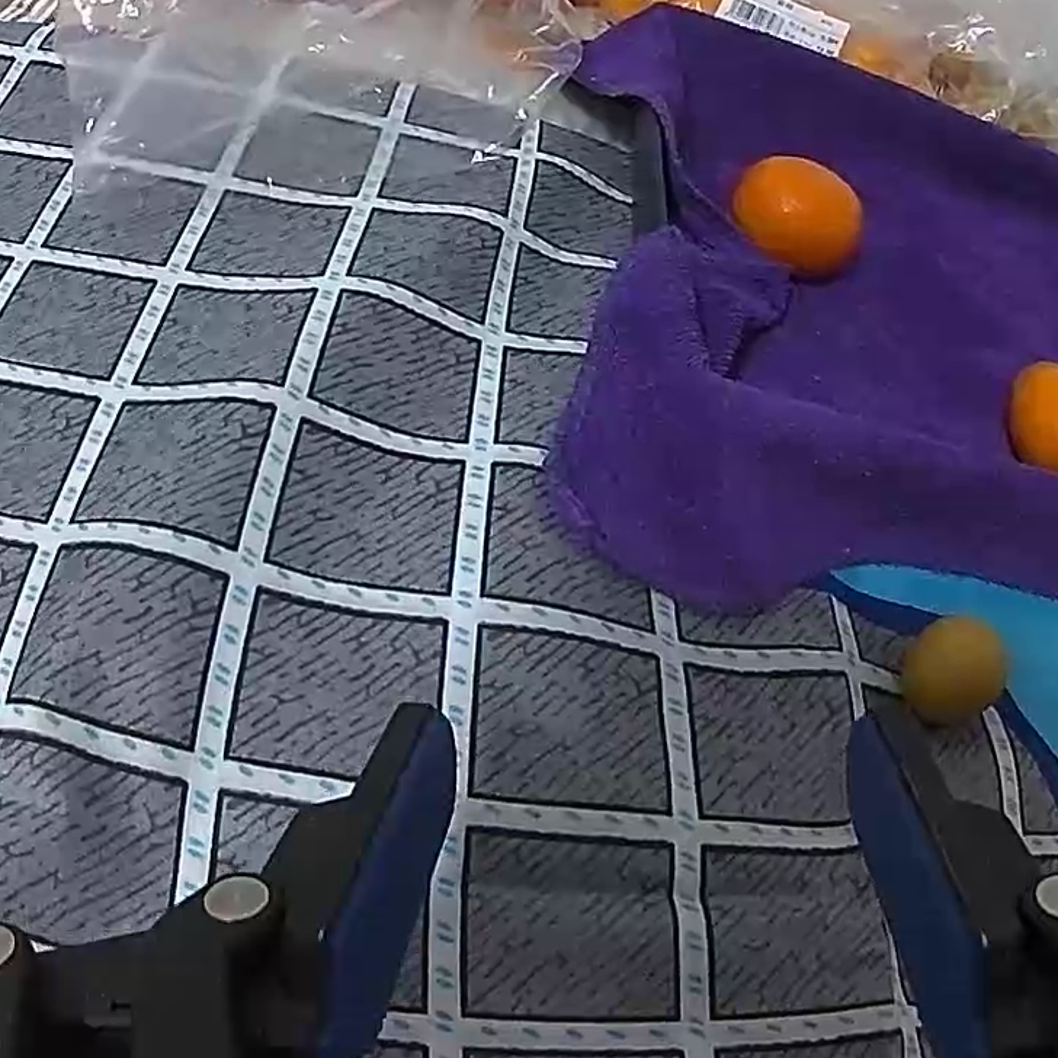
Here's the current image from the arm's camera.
[request] For a 7 cm opening, is the orange fruit located at [798, 212] narrow enough? True or false?
[reply] true
[request] Depth-wise, the purple towel or the orange fruit located at [798, 212]: which comes first?
[reply] the purple towel
